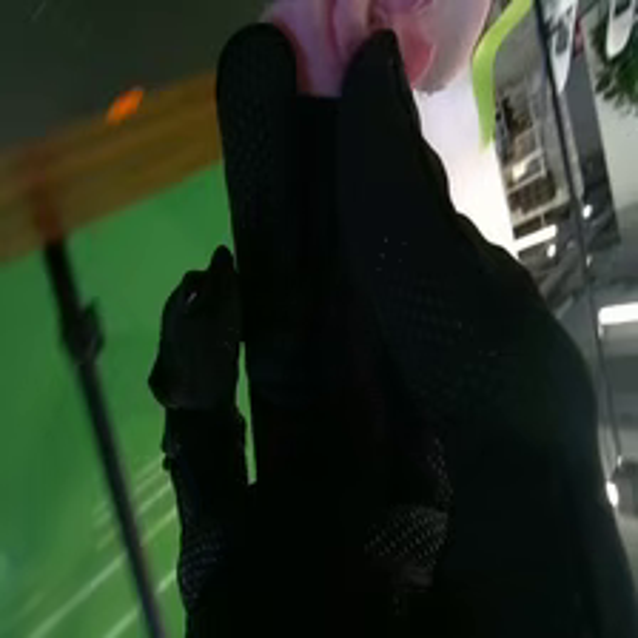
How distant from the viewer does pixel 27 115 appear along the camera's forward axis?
0.615ft

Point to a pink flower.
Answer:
[334,32]

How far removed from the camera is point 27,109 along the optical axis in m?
0.186
